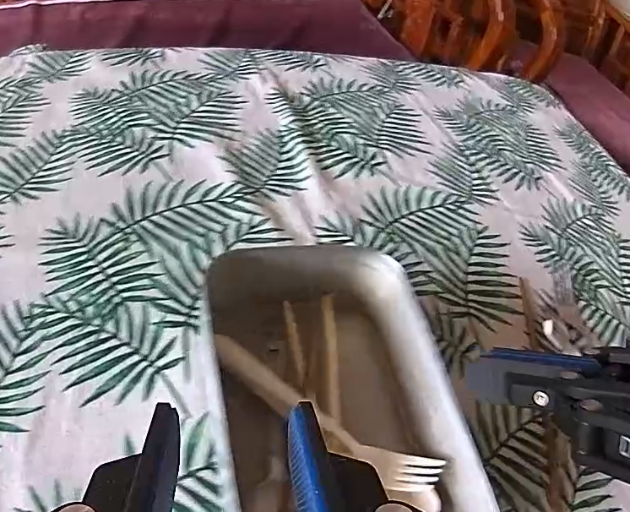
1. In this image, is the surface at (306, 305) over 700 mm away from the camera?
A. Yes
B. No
B
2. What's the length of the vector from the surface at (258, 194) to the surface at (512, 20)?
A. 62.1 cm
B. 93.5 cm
A
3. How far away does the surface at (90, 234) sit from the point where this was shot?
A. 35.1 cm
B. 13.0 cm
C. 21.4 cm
A
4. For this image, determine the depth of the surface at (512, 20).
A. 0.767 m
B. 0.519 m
A
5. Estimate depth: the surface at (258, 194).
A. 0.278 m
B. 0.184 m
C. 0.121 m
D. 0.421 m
D
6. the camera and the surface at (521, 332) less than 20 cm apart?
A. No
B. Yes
A
